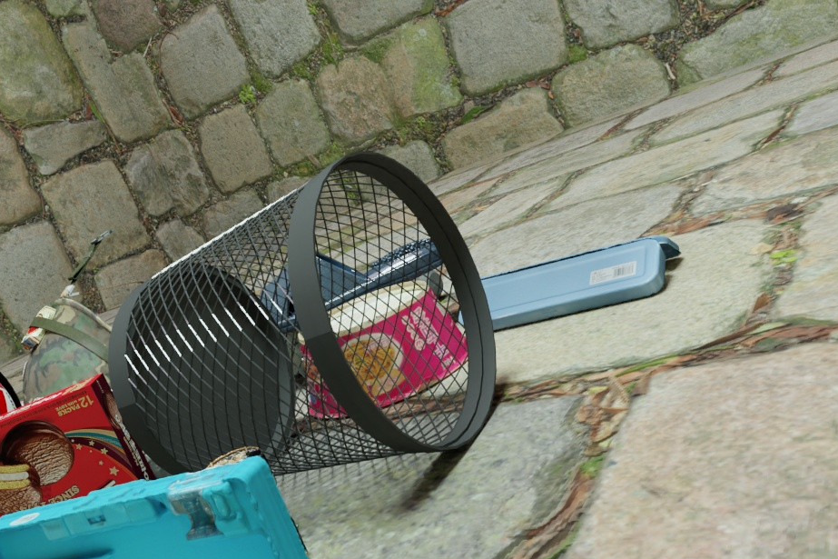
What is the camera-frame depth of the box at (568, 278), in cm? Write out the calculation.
Edges: (487, 300), (680, 252)
True span across the line of sight ≈ 19.8 cm
Apparent span = √((680 − 487)² + (300 − 252)²) = 199 px
Focal length ≈ 830 px
Distance = focal length × true span ÷ apparent span = 830 × 19.8 ÷ 199 = 82.6 cm
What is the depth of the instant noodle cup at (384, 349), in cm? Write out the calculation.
Edges: (307, 401), (465, 334)
True span across the line of sight ≈ 16.9 cm
Apparent span = √((465 − 307)² + (401 − 334)²) = 172 px
Distance = focal length × true span ÷ apparent span = 830 × 16.9 ÷ 172 = 81.6 cm
